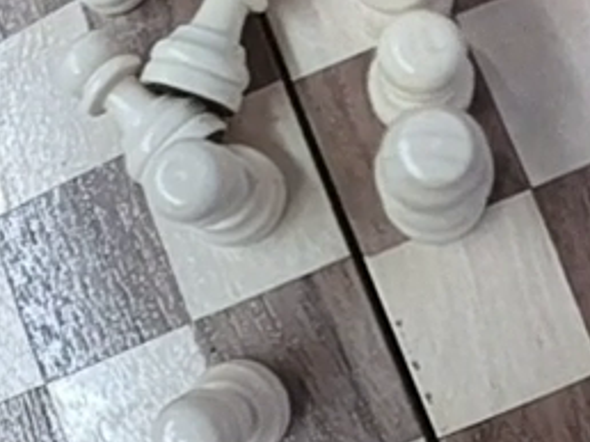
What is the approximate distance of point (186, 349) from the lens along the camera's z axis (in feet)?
0.41

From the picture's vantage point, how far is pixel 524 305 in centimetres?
11.7

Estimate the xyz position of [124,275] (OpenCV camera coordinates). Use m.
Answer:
(-0.029, 0.009, 0.129)

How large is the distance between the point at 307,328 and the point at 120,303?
3.2 centimetres

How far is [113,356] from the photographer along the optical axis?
12.9 centimetres

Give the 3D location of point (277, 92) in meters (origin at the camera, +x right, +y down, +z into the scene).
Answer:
(-0.003, -0.021, 0.126)

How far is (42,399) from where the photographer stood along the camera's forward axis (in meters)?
0.13

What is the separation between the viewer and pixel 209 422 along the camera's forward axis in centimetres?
9.8

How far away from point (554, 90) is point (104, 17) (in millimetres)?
78

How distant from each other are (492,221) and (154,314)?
57mm

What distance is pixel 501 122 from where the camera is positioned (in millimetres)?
120

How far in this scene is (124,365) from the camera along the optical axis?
128 mm

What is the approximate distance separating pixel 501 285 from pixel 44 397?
8.0cm

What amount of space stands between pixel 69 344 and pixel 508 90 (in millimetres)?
84

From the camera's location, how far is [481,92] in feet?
0.40

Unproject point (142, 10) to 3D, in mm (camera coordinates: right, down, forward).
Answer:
(-27, -36, 132)

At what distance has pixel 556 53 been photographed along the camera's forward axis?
0.12 m
